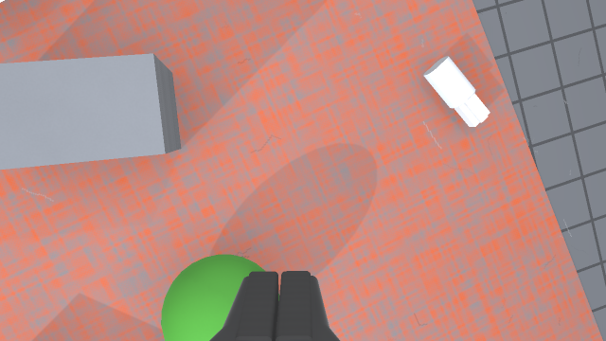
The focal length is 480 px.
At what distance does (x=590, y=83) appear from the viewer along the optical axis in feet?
0.915

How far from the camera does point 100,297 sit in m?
0.246

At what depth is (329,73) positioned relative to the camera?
0.255 metres

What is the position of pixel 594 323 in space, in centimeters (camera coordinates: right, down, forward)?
(17.8, 9.4, 29.1)

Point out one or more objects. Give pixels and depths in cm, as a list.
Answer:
- plug (456, 91): 25.3 cm
- ball (204, 296): 20.4 cm
- block (86, 110): 18.1 cm

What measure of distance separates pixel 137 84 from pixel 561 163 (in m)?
0.238

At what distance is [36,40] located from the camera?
23.2cm

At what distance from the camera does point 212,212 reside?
0.251 m

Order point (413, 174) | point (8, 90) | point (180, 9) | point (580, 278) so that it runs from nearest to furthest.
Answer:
1. point (8, 90)
2. point (180, 9)
3. point (413, 174)
4. point (580, 278)

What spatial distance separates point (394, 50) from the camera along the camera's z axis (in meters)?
0.259

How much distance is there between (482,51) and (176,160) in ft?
0.585

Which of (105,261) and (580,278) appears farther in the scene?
(580,278)

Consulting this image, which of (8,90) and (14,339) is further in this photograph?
(14,339)

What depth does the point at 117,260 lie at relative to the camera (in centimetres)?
24.6

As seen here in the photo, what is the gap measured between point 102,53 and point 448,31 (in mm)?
183

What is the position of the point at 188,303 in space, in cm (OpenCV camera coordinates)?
(-4.9, 5.7, 20.4)

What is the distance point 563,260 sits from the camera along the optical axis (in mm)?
285

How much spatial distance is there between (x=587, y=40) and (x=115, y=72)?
10.15 inches
